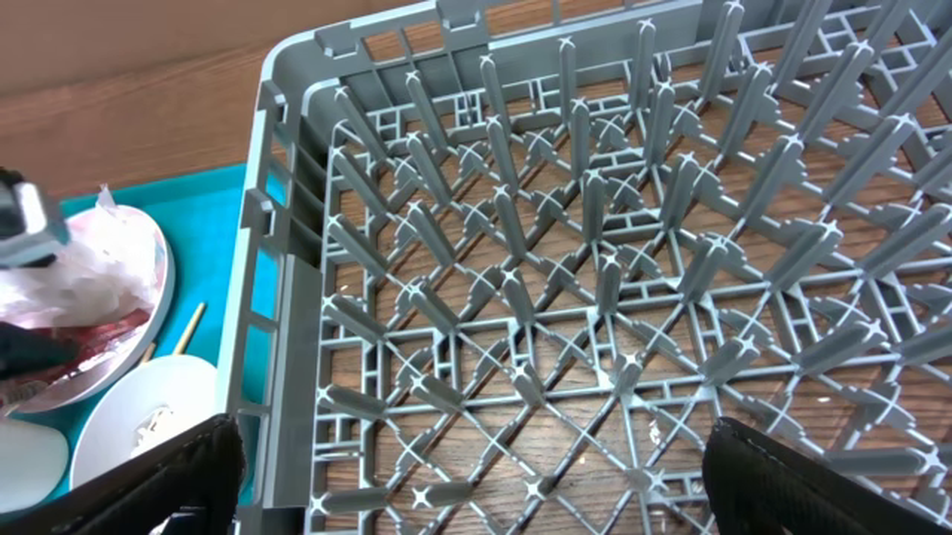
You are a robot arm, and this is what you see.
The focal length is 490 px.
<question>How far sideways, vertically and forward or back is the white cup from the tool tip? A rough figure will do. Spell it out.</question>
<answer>three hundred twenty-two millimetres to the left, one hundred ninety-eight millimetres down, one hundred ninety millimetres forward</answer>
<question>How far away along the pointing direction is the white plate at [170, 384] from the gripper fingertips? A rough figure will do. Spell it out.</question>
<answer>two hundred seven millimetres</answer>
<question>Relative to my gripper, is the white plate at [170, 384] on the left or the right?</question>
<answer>left</answer>
